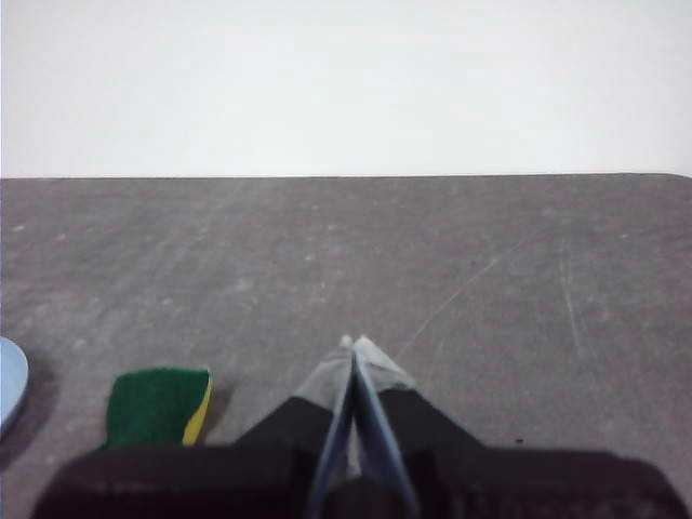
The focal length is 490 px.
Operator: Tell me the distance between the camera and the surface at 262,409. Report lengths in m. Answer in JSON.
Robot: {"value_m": 0.363}
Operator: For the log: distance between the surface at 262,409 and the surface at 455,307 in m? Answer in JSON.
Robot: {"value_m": 0.205}
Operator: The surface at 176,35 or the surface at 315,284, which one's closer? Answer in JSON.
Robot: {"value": "surface at 315,284"}
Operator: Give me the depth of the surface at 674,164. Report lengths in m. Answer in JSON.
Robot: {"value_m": 0.757}
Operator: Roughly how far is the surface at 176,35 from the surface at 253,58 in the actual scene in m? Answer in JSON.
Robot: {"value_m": 0.115}
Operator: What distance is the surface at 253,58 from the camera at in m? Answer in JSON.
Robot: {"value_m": 0.727}
